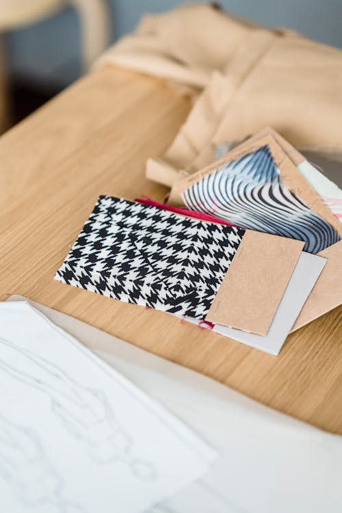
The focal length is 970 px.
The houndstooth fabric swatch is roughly 7.7 cm across.
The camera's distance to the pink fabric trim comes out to 80.6 cm.
